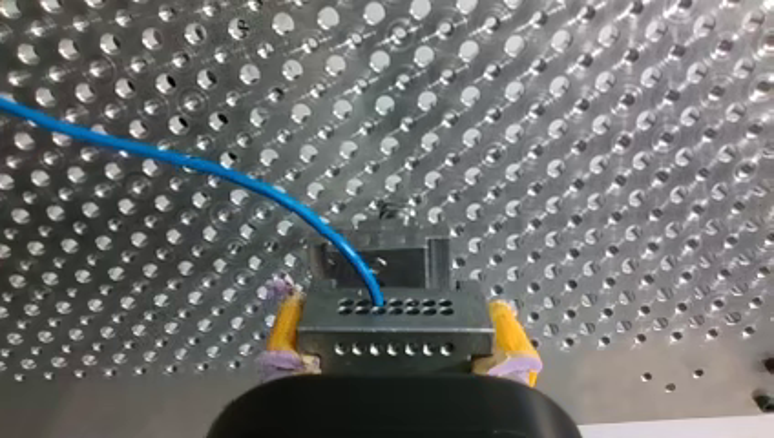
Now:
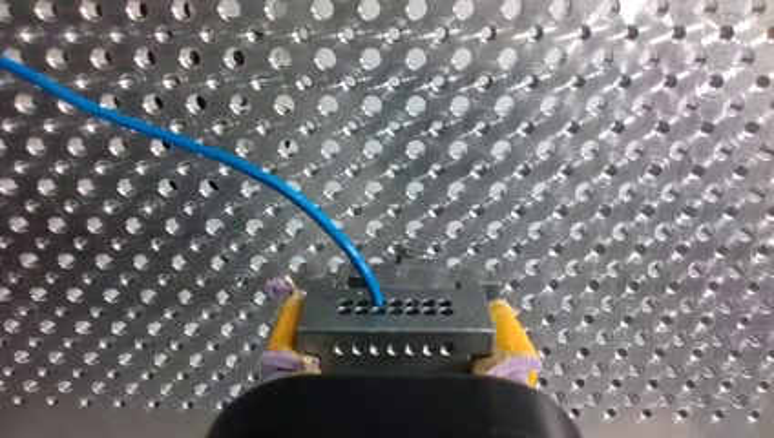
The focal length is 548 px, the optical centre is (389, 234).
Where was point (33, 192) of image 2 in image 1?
[28, 184]
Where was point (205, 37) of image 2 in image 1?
[162, 14]
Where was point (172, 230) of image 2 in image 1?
[162, 207]
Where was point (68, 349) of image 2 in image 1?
[85, 326]
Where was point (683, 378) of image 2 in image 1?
[674, 302]
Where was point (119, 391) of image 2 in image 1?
[138, 360]
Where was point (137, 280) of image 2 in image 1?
[138, 256]
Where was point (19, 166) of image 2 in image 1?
[11, 162]
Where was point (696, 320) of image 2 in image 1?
[682, 244]
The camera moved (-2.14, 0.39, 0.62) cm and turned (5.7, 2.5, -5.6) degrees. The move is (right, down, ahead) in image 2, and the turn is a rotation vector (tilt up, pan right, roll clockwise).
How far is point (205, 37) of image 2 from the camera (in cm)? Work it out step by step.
Match in image 1: (162, 14)
Lens distortion: small
Corrected for the turn = (162, 14) rotated by (-5.7, -2.5, 5.6) degrees = (162, 50)
Parallax in x = 162 - 205 = -43 px
Pixels from centre = 162 - 389 = -227 px
Depth = (focal length × move right - pixels from centre × move ahead) / parallax = (548 × (-2.14) - (-227) × 0.62) / (-43) = (-1172.72 - (-140.74)) / (-43) = -1031.98 / (-43) = 24.0 cm
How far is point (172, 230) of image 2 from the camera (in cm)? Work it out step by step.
Match in image 1: (162, 207)
Lens distortion: small
Corrected for the turn = (162, 207) rotated by (-5.7, -2.5, 5.6) degrees = (135, 238)
Parallax in x = 135 - 172 = -37 px
Pixels from centre = 135 - 389 = -254 px
Depth = (focal length × move right - pixels from centre × move ahead) / parallax = (548 × (-2.14) - (-254) × 0.62) / (-37) = (-1172.72 - (-157.48)) / (-37) = -1015.24 / (-37) = 27.4 cm
